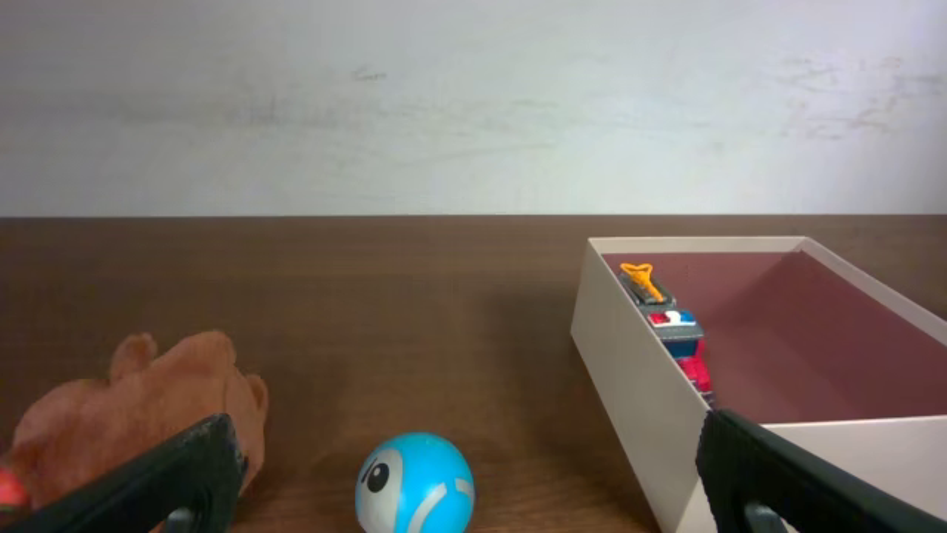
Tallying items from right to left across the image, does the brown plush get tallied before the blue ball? no
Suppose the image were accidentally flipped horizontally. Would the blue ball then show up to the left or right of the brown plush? left
